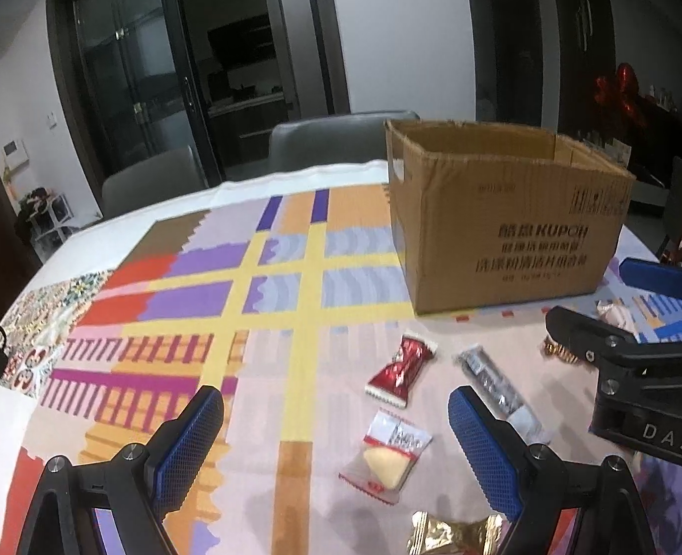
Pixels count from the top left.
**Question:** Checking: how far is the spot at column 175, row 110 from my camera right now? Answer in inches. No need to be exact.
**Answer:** 50

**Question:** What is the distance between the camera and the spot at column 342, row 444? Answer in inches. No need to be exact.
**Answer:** 8

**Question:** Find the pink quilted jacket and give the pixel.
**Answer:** Pink quilted jacket not found.

